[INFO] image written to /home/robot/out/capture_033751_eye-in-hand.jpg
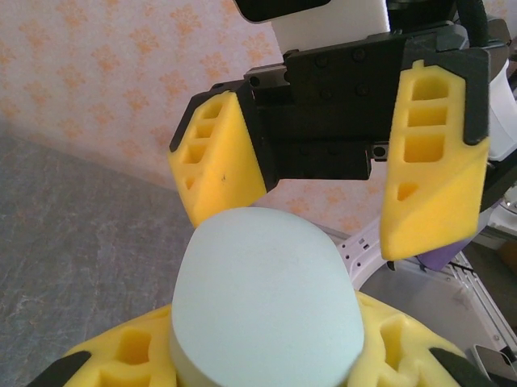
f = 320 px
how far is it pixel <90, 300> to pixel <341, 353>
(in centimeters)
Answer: Best guess: 49 cm.
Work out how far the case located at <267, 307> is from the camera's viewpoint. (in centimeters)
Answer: It's 7 cm away.
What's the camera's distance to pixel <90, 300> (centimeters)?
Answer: The camera is 46 cm from pixel <90, 300>.
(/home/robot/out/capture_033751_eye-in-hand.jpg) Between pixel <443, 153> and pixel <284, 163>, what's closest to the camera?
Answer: Pixel <443, 153> sits closer.
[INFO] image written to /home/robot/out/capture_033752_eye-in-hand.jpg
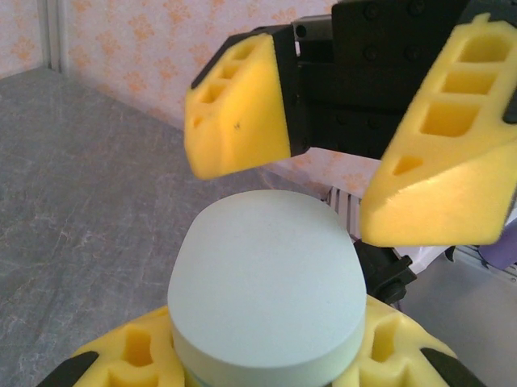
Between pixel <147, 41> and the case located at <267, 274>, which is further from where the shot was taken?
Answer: Pixel <147, 41> is the farther one.
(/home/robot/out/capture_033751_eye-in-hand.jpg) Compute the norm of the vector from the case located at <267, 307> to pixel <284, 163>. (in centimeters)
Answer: Somewhere around 12 cm.
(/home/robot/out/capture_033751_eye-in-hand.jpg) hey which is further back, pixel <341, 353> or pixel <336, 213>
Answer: Pixel <336, 213>.
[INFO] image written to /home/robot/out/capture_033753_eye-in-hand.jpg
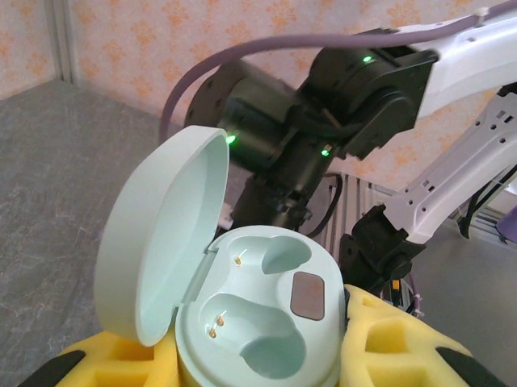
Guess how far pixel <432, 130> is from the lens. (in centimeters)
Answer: Estimated at 66 cm.
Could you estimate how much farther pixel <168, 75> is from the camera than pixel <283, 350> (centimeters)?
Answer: I'd say 67 cm.
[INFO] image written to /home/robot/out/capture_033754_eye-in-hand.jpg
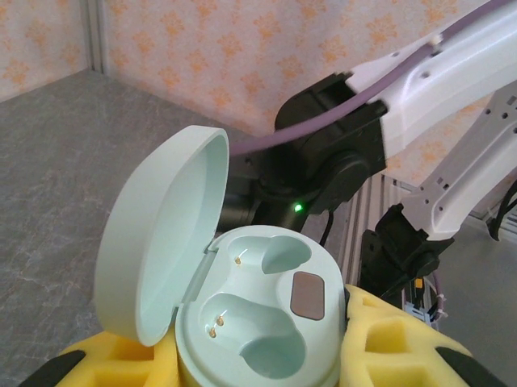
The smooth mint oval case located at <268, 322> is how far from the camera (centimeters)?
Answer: That's 8 cm.
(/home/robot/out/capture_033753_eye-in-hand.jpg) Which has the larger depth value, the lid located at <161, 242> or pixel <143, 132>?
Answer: The farther one is pixel <143, 132>.
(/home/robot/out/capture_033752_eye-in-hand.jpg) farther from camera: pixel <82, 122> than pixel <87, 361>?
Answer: yes
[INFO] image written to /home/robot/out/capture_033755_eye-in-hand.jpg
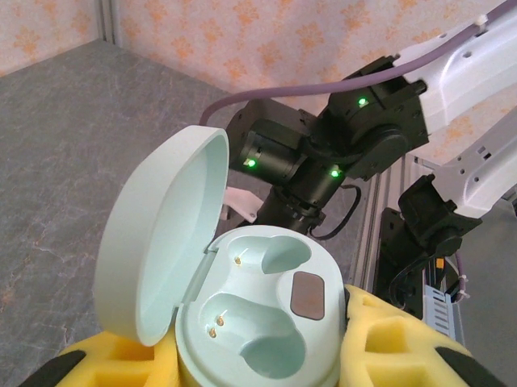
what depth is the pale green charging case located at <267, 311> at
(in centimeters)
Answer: 8 cm from the camera.
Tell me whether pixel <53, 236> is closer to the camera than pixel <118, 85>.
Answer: yes
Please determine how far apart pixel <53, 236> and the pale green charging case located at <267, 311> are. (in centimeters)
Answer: Around 41 cm, point to point.
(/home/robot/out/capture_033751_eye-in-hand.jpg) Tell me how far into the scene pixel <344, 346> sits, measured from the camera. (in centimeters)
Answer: Roughly 6 cm from the viewpoint.
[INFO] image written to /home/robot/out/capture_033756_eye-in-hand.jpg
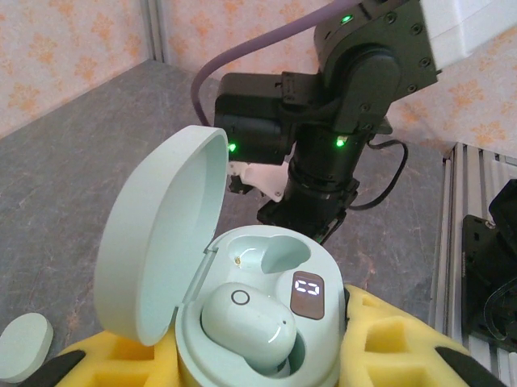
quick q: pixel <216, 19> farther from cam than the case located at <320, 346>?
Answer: yes
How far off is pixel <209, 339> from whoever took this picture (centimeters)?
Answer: Roughly 7 cm.
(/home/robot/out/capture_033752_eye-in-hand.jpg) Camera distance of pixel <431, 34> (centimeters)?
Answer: About 11 cm.
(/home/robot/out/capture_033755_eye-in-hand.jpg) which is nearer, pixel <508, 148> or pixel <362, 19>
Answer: pixel <508, 148>
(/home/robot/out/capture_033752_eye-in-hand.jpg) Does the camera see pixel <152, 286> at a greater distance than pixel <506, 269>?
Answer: no
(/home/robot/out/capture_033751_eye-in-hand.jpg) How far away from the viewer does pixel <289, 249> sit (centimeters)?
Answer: About 8 cm.
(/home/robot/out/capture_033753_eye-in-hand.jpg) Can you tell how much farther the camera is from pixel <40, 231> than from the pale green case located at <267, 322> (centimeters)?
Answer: It's 37 cm deeper.
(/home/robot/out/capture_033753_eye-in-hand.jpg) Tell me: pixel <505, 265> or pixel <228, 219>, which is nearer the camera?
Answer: That's pixel <228, 219>.
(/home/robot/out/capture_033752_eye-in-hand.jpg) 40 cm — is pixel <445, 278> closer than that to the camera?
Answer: no
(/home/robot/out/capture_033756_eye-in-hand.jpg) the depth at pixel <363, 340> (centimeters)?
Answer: It's roughly 6 cm from the lens.
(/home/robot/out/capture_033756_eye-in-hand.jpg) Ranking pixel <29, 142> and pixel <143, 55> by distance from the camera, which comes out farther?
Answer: Pixel <143, 55> is the more distant one.
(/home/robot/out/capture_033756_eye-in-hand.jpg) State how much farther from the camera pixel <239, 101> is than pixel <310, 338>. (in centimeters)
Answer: Around 16 cm deeper.
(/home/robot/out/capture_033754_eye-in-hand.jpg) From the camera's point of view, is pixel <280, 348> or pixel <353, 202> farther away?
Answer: Pixel <353, 202>.
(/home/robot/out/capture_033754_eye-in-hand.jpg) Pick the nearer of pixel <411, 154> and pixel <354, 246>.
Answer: pixel <354, 246>
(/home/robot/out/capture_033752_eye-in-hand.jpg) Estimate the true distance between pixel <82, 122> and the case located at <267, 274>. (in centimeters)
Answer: That's roughly 67 cm.
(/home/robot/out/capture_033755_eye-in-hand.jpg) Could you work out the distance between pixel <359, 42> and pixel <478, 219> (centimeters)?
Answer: About 41 cm, straight-line.
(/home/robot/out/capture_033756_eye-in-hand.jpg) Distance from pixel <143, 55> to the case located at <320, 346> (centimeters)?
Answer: I get 86 cm.
